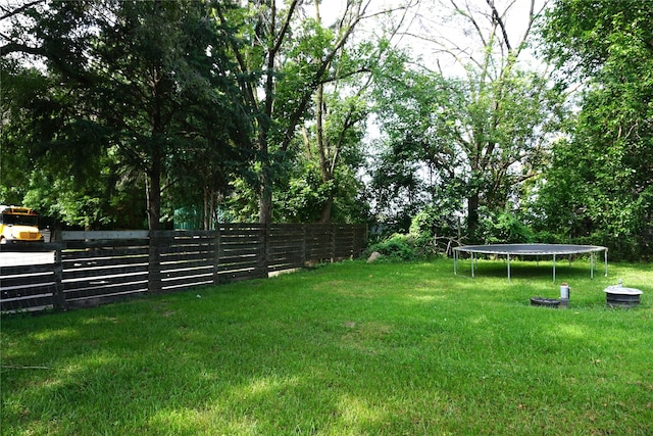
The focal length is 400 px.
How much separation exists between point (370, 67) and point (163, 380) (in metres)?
12.0

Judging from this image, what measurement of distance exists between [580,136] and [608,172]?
59.6 inches

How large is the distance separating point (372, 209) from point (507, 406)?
13.4 metres

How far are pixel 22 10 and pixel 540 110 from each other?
14.3 meters

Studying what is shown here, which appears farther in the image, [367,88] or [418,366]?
[367,88]

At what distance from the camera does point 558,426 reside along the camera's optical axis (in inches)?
92.7

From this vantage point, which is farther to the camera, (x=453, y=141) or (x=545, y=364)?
(x=453, y=141)

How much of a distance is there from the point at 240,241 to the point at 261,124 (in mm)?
2492

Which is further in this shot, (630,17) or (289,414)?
(630,17)

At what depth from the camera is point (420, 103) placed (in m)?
14.2

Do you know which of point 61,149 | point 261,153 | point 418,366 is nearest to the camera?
point 418,366

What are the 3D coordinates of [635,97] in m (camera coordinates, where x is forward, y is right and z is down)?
(10.01, 7.74, -3.02)

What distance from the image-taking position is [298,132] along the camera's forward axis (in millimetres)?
15367

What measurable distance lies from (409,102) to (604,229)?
24.1 ft

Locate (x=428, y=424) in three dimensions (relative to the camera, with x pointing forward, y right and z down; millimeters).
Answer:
(2377, 605, 1228)

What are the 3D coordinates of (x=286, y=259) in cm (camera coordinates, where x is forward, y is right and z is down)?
(977, -99, 102)

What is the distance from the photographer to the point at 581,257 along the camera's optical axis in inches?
500

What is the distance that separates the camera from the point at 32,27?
4773mm

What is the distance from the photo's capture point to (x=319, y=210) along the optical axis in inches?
561

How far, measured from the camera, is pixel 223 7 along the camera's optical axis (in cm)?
678

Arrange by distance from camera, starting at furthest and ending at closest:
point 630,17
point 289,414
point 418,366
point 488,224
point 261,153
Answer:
1. point 488,224
2. point 630,17
3. point 261,153
4. point 418,366
5. point 289,414

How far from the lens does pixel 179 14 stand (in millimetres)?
5336

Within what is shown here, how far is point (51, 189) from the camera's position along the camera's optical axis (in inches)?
548
